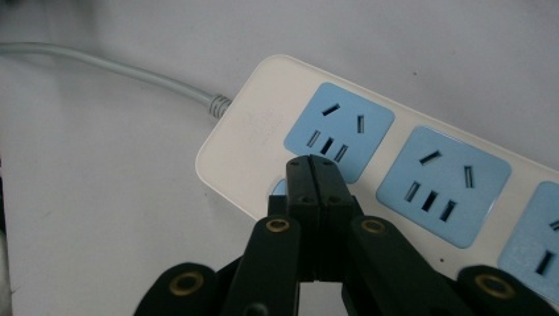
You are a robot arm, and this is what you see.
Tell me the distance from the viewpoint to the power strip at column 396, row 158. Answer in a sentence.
Seen from the camera, the power strip at column 396, row 158 lies at a depth of 10.7 cm.
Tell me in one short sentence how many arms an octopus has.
An octopus has eight arms.
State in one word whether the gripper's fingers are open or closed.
Closed
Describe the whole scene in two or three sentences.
A white power strip with light blue socket panels lies on a pale, plain surface, with a grey cable running off to the left. A black gripper with brass-coloured rings at its joints reaches in from the bottom of the view, its fingers together over the strip.
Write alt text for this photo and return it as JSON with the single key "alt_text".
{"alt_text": "Black robot gripper above a white power strip with blue socket panels on a pale surface"}
